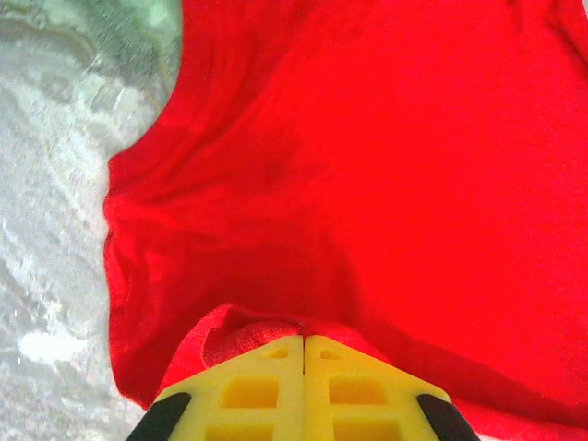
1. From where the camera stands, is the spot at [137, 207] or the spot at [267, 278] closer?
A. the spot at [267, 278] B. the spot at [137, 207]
B
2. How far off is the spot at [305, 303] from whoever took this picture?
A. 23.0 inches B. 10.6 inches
B
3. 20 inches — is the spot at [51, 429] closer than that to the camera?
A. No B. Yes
B
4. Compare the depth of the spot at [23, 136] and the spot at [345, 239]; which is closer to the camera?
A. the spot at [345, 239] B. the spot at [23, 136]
B
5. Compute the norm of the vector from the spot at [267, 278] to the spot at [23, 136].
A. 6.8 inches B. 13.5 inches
A
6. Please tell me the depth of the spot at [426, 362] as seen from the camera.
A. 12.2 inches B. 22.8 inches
A
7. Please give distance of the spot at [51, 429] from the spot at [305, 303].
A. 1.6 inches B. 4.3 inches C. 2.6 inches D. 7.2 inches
D
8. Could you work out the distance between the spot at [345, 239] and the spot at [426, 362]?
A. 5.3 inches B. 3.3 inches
A
